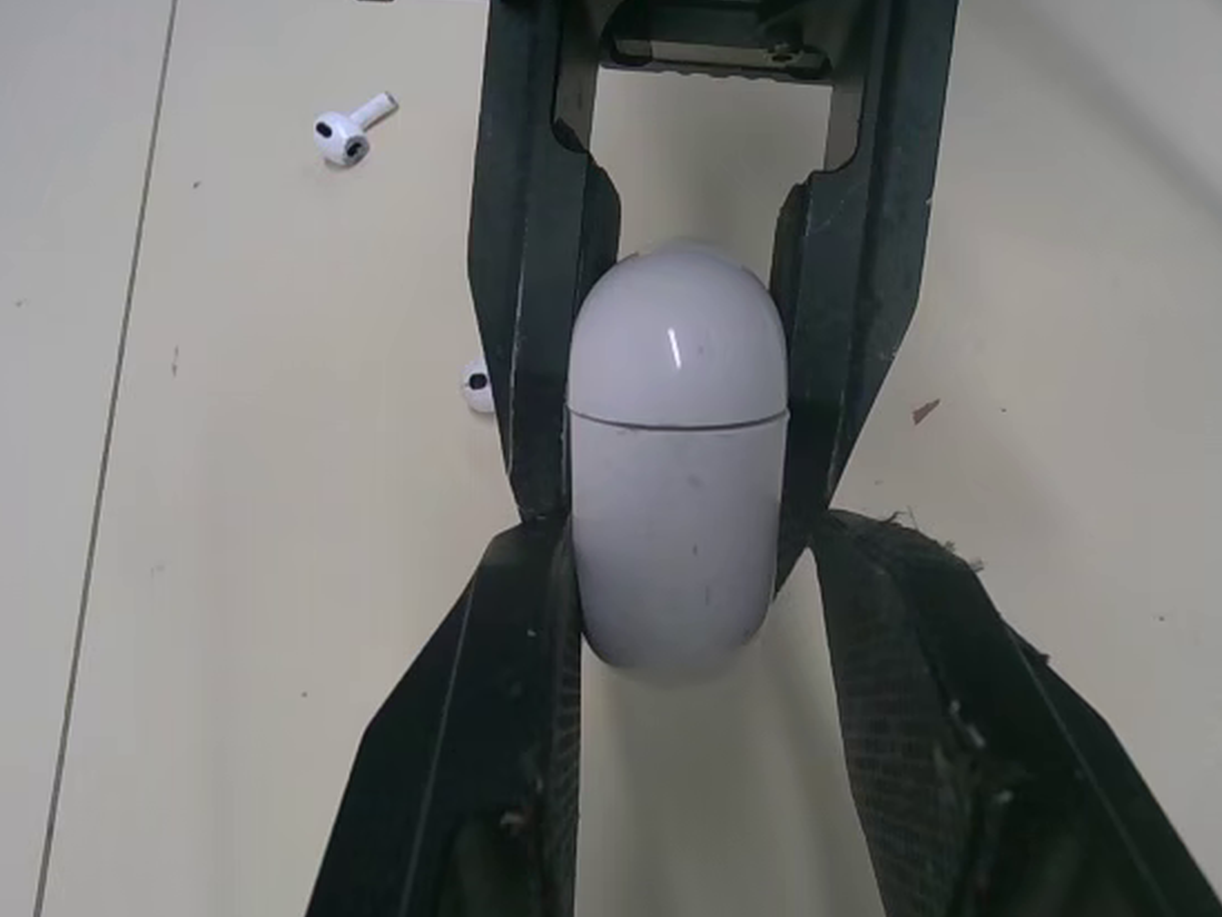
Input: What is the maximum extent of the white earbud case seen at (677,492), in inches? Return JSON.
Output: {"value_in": 1.7}
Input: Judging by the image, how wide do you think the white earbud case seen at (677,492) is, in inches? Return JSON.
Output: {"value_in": 0.8}
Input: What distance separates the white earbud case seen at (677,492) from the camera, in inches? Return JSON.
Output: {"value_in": 3.2}
